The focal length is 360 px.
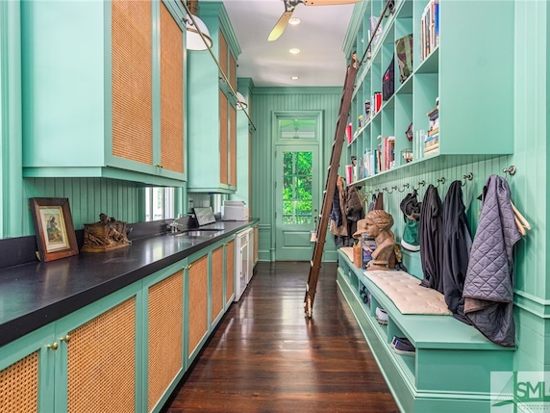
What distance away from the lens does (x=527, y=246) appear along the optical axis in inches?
63.8

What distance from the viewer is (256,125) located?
281 inches

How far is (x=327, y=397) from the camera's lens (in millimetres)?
2106

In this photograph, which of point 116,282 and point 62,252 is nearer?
point 116,282

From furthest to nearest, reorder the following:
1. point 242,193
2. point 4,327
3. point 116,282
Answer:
point 242,193, point 116,282, point 4,327

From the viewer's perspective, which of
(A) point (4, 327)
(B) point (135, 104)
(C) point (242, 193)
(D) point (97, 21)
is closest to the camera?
(A) point (4, 327)

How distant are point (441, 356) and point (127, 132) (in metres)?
1.97

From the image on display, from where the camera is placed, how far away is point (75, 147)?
66.5 inches

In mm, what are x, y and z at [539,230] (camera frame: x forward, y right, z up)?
(1545, 1164, -106)

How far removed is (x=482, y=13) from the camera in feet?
5.76

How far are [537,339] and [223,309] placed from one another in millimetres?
2510

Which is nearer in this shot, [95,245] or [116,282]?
[116,282]

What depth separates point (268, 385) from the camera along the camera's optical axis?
7.39 ft

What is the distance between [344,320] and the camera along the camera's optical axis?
3468mm

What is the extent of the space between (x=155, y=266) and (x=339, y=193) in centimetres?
320

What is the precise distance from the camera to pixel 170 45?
8.47 feet

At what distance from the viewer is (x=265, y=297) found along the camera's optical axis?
14.1 ft

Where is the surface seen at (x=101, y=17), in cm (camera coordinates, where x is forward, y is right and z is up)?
(166, -80, 87)

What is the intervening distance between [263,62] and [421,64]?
408 cm

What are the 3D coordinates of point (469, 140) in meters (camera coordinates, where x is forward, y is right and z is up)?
(1.78, 0.98, 0.33)

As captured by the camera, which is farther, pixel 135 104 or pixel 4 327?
pixel 135 104

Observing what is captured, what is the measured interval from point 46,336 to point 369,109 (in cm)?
362

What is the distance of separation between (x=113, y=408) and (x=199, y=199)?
142 inches
